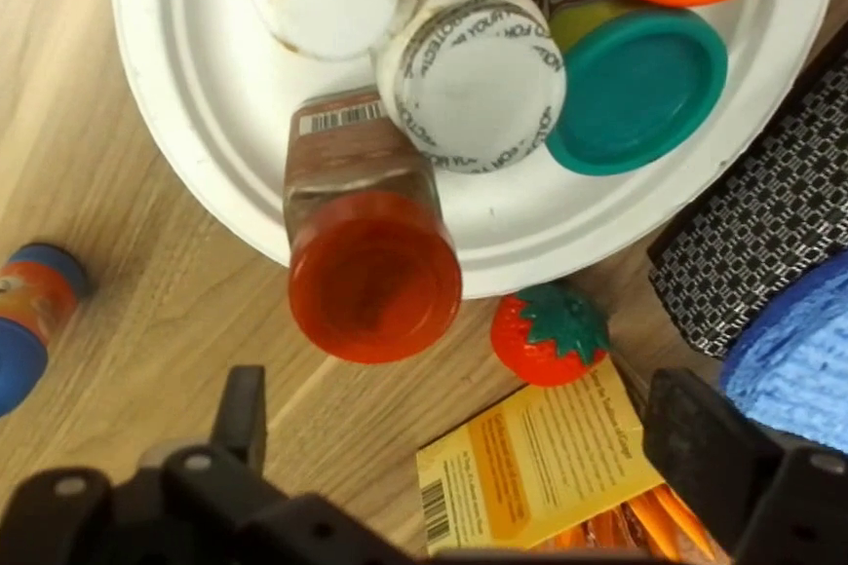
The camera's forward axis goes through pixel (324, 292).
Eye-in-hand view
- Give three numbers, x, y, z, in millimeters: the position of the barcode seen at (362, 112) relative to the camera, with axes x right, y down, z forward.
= (12, -58, 227)
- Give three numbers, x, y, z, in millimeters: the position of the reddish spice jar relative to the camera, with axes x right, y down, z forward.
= (12, -6, 172)
